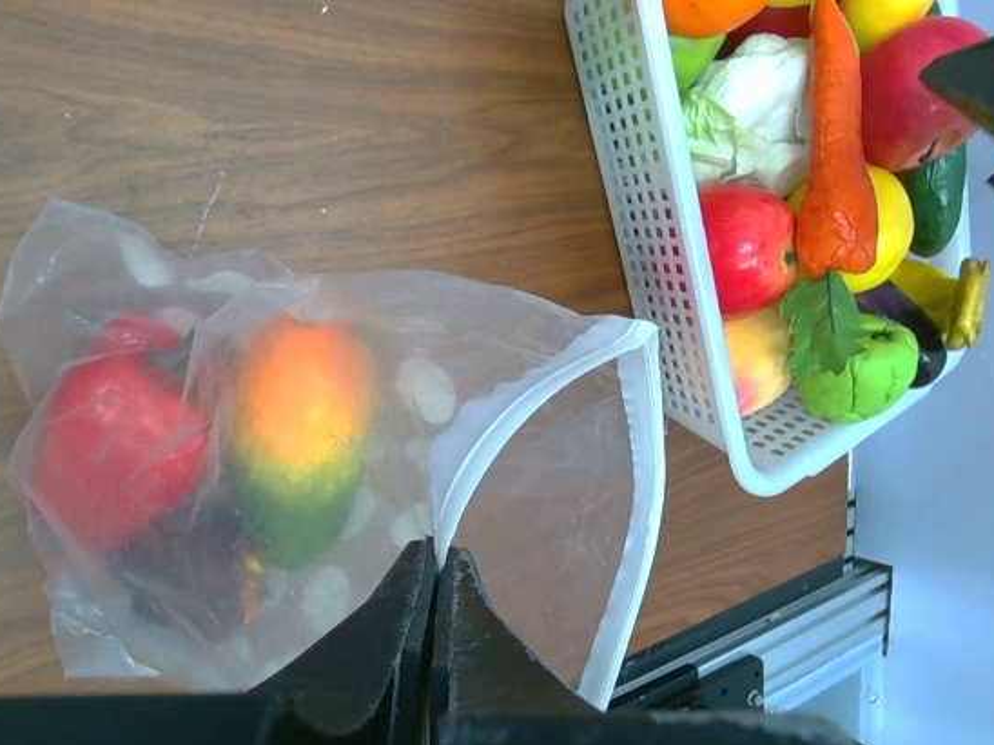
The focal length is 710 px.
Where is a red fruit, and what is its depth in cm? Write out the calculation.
Pixel: (748, 222)
Opposite edges: (743, 184), (761, 306)
Span in the image = sqrt((761 - 743)**2 + (306 - 184)**2) = 123 px
Real span ~ 6.9 cm
Distance from the camera = focal length * real span / span in the image = 710 * 6.9 / 123 = 39.8 cm
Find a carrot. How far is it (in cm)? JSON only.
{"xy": [837, 231], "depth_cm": 37.0}
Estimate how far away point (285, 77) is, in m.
0.346
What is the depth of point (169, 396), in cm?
25.5
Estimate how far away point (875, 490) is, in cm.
69.1
